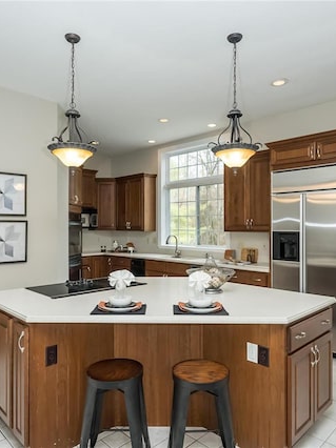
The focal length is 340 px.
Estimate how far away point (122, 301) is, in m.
1.978
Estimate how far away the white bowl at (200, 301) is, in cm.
195.5
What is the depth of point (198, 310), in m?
1.951
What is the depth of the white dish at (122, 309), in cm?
196.4
